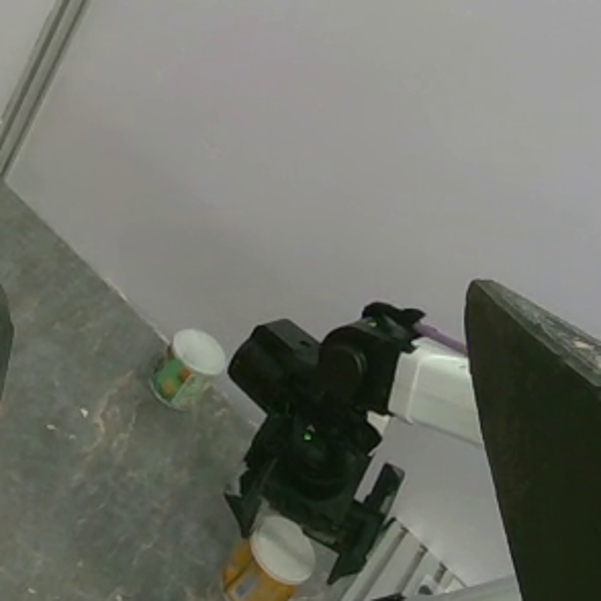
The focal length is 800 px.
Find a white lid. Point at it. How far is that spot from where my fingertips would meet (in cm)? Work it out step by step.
Where the fingertips would meet: pixel (232, 296), depth: about 14.9 cm
White lid: pixel (281, 546), depth: about 73.5 cm
Forward = object depth - fingertip depth = 73.5 - 14.9 = 58.6 cm
Right of the fingertips: about 3.5 cm
Down from the fingertips: about 30.8 cm
Straight-line distance = sqrt(forward^2 + right^2 + down^2) = sqrt(58.6^2 + 3.5^2 + 30.8^2) = 66.3 cm
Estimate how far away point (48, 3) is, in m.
1.035
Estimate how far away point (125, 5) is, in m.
1.022
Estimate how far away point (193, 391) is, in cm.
91.4
